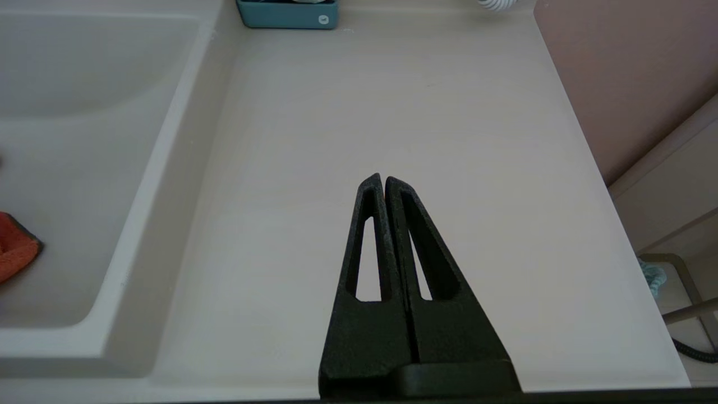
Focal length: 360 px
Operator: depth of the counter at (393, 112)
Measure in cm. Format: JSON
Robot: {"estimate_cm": 39.1}
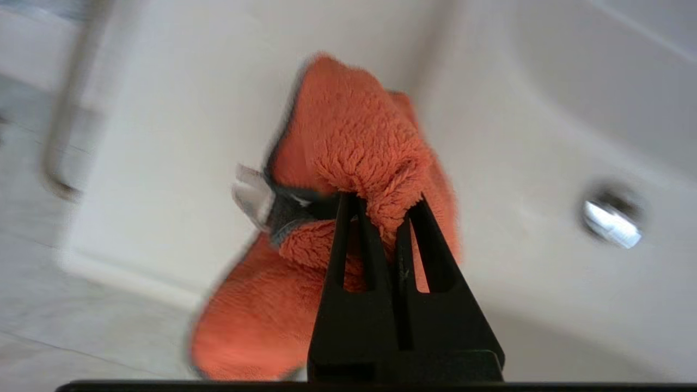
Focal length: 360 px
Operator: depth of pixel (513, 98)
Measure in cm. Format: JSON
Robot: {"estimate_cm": 38.4}
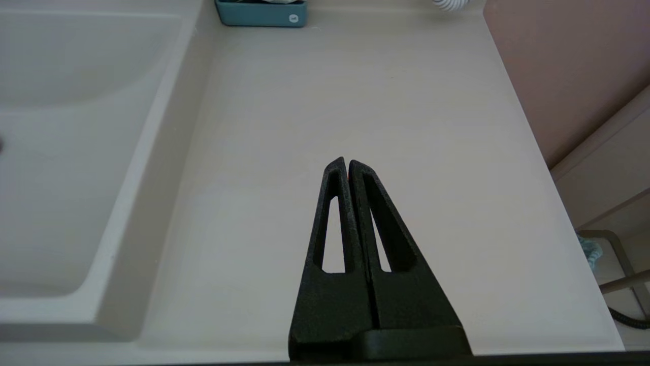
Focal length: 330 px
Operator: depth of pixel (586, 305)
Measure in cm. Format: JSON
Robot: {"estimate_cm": 27.3}
